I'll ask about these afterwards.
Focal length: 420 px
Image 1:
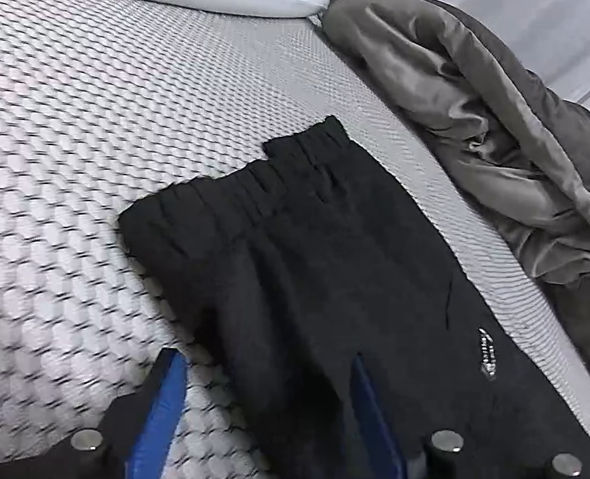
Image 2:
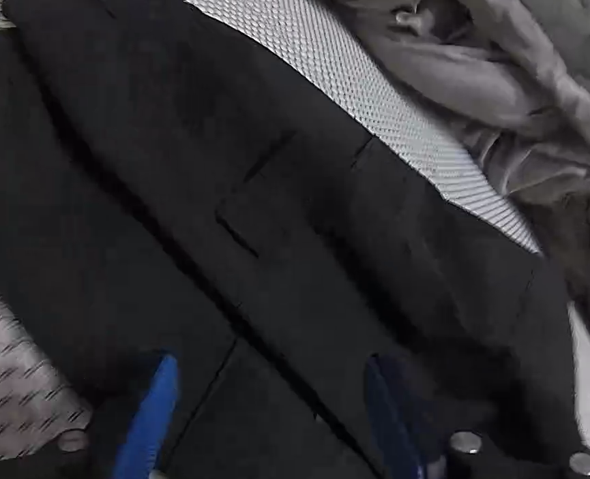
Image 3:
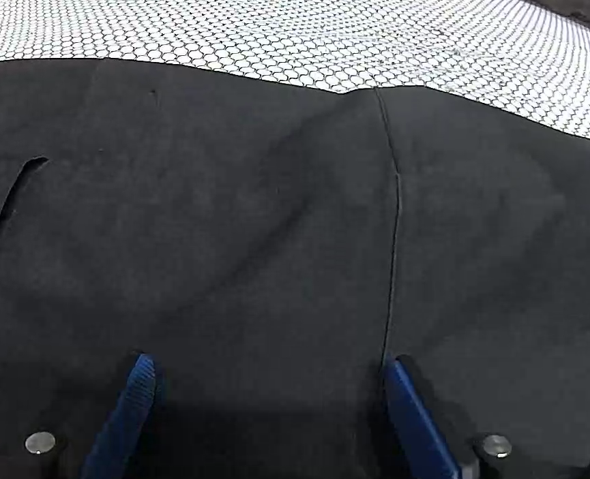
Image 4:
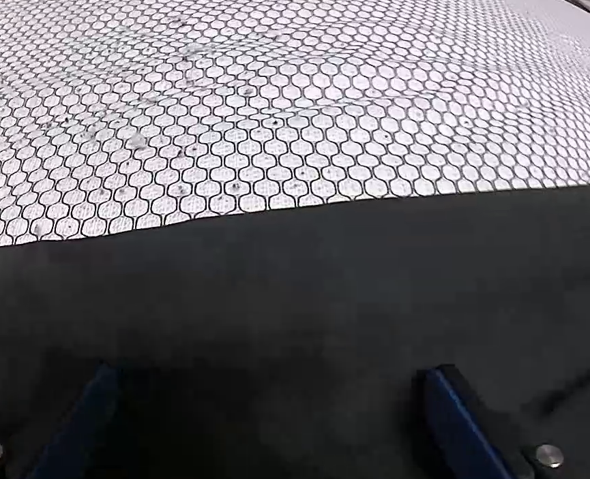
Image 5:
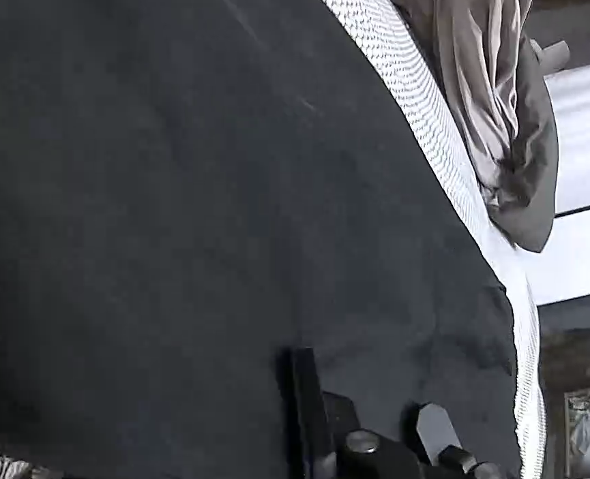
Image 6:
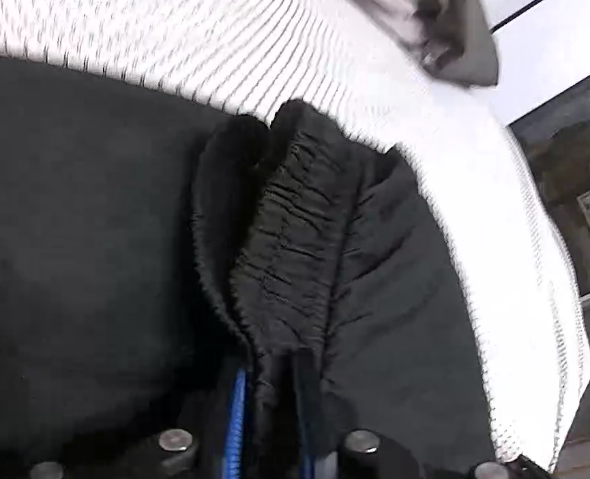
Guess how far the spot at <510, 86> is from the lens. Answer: Seen from the camera, the spot at <510, 86> lies at a depth of 252.0 cm.
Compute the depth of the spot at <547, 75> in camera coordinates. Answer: The photo places the spot at <547, 75> at a depth of 239.6 cm.
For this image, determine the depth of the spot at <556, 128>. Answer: The estimated depth of the spot at <556, 128> from the camera is 258.2 cm.
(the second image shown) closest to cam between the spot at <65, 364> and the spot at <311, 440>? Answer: In the comparison between the spot at <65, 364> and the spot at <311, 440>, the closer to the camera is the spot at <65, 364>.
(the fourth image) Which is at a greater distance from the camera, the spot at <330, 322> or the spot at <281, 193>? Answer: Looking at the spot at <330, 322> and the spot at <281, 193>, the one further back is the spot at <281, 193>.
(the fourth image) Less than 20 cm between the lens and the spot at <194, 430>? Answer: Yes
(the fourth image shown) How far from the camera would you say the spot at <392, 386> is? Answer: The distance between the lens and the spot at <392, 386> is 12.6 cm.
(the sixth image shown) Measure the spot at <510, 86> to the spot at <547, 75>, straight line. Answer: The straight-line distance between the spot at <510, 86> and the spot at <547, 75> is 31.3 cm.
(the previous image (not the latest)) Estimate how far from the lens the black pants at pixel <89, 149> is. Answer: The camera is separated from the black pants at pixel <89, 149> by 9.5 cm.
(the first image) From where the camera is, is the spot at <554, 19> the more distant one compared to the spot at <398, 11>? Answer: Yes
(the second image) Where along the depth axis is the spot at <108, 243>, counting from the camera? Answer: The spot at <108, 243> sits 18.1 cm from the camera.
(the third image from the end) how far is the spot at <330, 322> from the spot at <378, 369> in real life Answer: The distance separating the spot at <378, 369> and the spot at <330, 322> is roughly 2.2 cm.
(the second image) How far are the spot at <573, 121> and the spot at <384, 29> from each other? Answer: Going straight from the spot at <573, 121> to the spot at <384, 29> covers 27.9 cm.
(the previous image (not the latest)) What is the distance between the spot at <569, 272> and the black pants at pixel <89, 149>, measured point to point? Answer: The distance from the spot at <569, 272> to the black pants at pixel <89, 149> is 322.0 cm.
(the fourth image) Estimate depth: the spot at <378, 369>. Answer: From where the picture was taken, the spot at <378, 369> is about 12.9 cm away.
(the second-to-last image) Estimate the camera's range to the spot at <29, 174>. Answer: The estimated depth of the spot at <29, 174> from the camera is 7.9 cm.
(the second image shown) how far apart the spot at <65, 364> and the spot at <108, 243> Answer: The Euclidean distance from the spot at <65, 364> to the spot at <108, 243> measures 6.1 cm.
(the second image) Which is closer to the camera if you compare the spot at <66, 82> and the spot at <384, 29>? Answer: Between the spot at <66, 82> and the spot at <384, 29>, the one more in the foreground is the spot at <66, 82>.
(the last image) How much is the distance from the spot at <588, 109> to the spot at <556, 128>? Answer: The Euclidean distance from the spot at <588, 109> to the spot at <556, 128> measures 30.8 cm.
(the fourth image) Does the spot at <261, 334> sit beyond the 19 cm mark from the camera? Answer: No
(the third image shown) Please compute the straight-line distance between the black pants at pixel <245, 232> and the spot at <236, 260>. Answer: As the crow flies, the black pants at pixel <245, 232> to the spot at <236, 260> is 1.4 cm.
